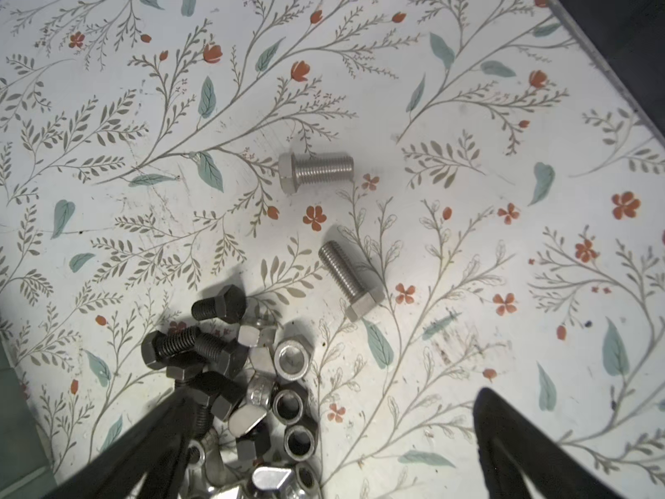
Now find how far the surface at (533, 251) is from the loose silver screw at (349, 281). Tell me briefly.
Straight line: 0.120 m.
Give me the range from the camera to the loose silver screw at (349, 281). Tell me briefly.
Approximately 0.179 m.
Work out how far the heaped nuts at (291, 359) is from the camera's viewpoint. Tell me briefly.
Around 0.187 m.
